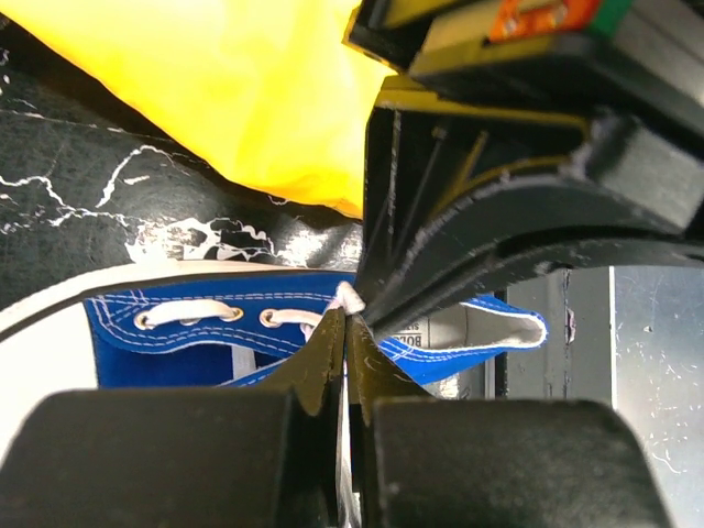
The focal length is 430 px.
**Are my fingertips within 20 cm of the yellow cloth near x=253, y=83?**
yes

